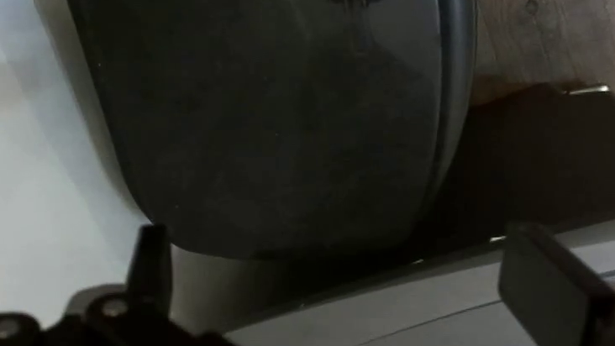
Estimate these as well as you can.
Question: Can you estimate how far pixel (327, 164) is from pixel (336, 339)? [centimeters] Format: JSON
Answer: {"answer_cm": 15.8}

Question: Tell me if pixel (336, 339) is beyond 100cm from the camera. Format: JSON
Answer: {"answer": false}

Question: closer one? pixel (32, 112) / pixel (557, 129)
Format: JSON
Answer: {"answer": "pixel (32, 112)"}

